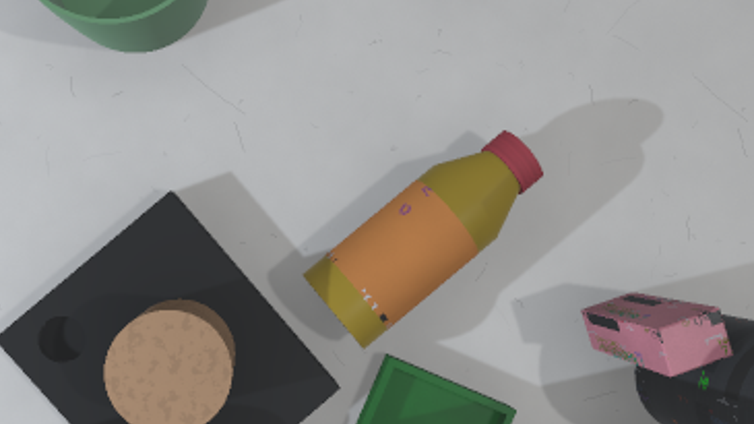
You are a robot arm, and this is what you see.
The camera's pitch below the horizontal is 82 degrees.
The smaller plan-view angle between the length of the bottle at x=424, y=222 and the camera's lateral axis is 39 degrees.
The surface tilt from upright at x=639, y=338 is 0 degrees.
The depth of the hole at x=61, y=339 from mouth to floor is 0.007 m.
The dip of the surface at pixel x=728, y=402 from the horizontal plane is 90 degrees.
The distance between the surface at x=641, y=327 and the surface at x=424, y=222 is 0.108 m.
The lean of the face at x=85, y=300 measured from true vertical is 90 degrees.
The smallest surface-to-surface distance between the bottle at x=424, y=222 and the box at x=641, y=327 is 0.065 m.
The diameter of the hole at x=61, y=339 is 0.023 m.
